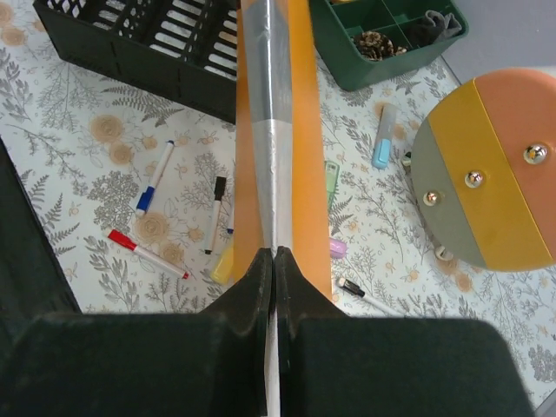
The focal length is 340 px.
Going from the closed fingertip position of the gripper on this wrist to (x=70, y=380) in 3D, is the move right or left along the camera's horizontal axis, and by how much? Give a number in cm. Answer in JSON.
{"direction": "left", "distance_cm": 1.7}

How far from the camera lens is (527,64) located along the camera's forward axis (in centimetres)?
53.9

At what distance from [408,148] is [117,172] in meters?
0.435

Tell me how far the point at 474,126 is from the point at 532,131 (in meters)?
0.062

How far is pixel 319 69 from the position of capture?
0.544m

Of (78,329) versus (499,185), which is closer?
(78,329)

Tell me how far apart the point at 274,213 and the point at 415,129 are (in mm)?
507

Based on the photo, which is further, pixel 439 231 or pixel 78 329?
pixel 439 231

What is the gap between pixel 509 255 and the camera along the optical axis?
0.389 meters

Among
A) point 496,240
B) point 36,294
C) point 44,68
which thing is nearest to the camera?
point 36,294

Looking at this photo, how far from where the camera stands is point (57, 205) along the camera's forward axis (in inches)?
15.76

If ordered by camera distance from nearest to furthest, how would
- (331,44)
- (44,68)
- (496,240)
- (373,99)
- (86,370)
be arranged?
(86,370)
(496,240)
(44,68)
(331,44)
(373,99)

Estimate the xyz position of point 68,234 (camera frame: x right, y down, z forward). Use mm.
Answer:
(-246, 25, 395)

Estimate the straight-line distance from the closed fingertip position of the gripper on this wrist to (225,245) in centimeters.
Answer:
29.6

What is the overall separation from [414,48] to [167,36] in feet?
1.303

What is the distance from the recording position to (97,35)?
14.93 inches

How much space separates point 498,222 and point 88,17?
591 millimetres

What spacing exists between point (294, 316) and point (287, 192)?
7.3cm

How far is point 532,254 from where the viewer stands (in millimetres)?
366

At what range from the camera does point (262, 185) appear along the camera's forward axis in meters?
0.135

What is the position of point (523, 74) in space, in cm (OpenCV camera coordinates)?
(23.9, -13.5, 32.9)

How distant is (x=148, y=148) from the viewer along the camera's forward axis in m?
0.445

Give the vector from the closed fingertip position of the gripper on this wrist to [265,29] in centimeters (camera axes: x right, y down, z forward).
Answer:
(-0.4, -9.2, -1.5)

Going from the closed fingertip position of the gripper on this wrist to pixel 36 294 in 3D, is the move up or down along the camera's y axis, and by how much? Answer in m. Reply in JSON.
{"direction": "down", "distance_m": 0.072}

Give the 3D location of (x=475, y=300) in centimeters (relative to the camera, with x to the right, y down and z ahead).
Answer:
(29.7, 13.2, 51.0)

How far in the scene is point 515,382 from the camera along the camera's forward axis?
0.098ft

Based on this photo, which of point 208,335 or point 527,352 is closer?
point 208,335
